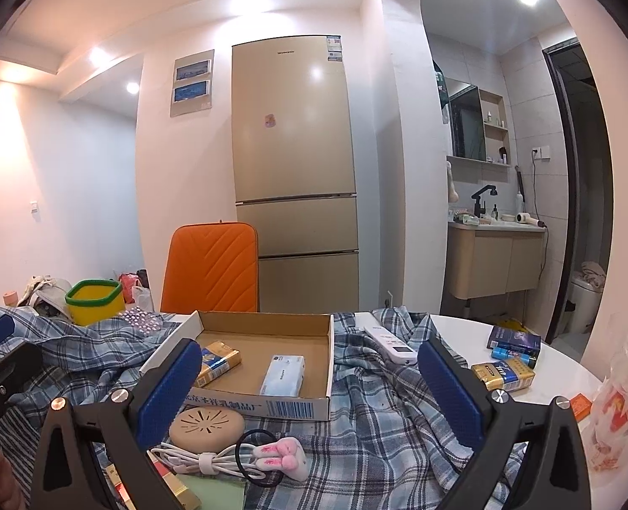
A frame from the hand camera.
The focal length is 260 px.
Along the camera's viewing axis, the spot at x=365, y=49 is 1.37 m out.
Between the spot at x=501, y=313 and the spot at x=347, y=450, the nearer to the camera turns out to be the spot at x=347, y=450.
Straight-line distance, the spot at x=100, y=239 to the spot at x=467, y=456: 3.54 m.
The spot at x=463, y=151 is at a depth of 1.50 m.
